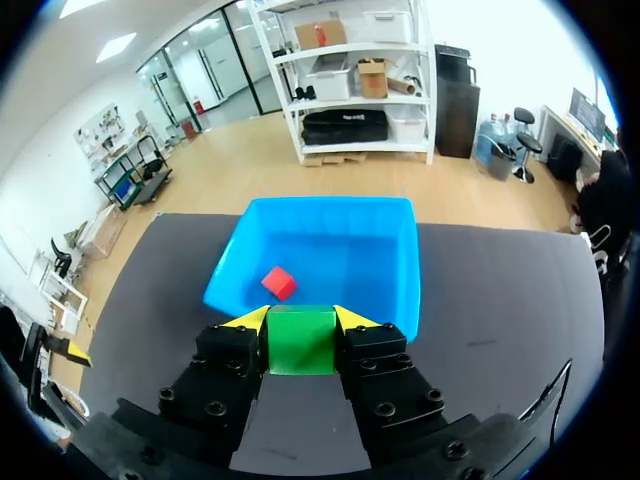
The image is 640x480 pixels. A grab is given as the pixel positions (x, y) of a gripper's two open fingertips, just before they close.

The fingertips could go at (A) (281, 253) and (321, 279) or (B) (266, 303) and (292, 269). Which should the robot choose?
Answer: B

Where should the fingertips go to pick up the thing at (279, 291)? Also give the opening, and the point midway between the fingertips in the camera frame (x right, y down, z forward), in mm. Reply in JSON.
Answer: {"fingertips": [[263, 301], [301, 273]], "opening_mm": 63, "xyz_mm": [-34, 73, 274]}

